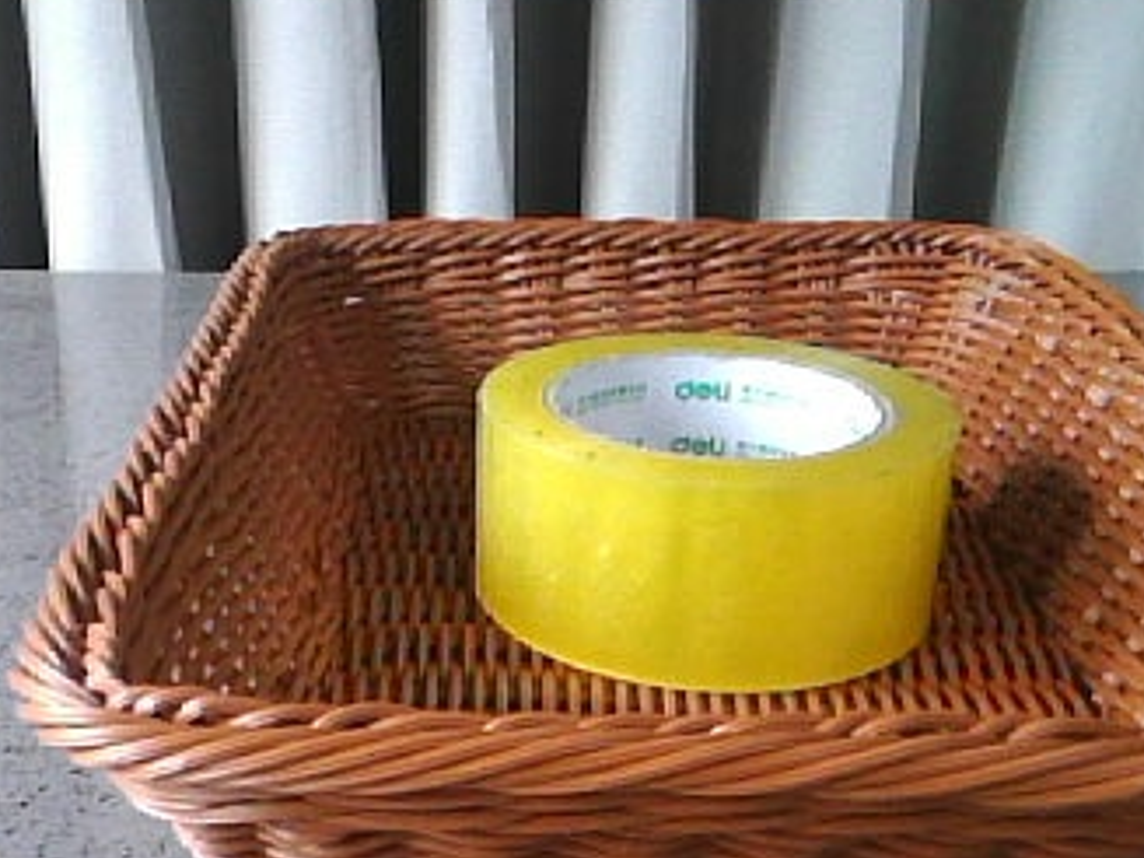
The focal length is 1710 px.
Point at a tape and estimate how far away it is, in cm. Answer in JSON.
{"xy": [708, 509], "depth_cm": 36.2}
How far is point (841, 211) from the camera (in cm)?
75.9
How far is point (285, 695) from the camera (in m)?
0.364
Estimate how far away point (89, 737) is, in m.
0.249
